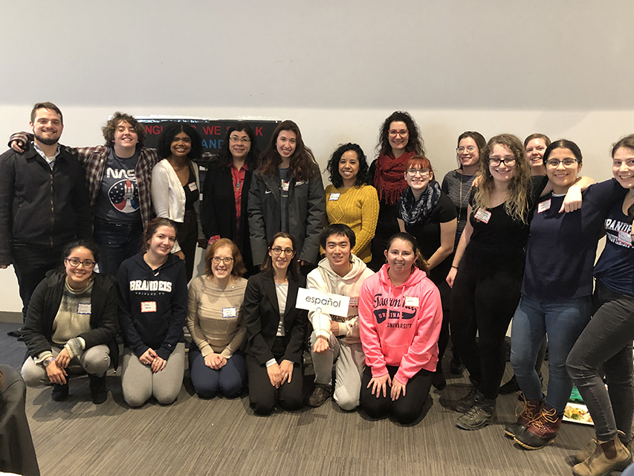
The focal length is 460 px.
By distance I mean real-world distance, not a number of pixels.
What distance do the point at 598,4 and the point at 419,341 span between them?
297 cm

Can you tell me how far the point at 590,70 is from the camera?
357cm

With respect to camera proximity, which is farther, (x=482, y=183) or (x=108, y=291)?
(x=108, y=291)

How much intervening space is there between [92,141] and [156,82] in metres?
0.82

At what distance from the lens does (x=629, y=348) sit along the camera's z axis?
2230 mm

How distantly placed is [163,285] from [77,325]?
59cm

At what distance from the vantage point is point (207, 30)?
154 inches

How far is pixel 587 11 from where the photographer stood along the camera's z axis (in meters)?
3.51

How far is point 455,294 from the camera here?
2.72 meters

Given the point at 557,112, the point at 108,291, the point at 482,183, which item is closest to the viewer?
the point at 482,183

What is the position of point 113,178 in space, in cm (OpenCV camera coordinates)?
(-143, -42, 321)

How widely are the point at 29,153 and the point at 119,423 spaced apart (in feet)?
6.05

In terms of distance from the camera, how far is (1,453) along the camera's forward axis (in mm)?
1328

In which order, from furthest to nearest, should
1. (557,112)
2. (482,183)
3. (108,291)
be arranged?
(557,112) → (108,291) → (482,183)

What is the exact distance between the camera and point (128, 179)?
10.6 ft

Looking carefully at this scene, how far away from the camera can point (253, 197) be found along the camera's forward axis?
10.8 feet

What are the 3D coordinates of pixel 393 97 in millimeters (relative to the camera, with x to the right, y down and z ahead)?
(637, -1172, 3790)

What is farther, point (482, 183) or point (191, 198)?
point (191, 198)

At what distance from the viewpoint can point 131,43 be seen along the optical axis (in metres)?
4.03

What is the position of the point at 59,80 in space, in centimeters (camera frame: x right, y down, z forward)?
(-233, -142, 413)

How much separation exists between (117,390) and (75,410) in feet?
1.02

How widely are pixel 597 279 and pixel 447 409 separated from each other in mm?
1225

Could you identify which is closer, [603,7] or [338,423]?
[338,423]
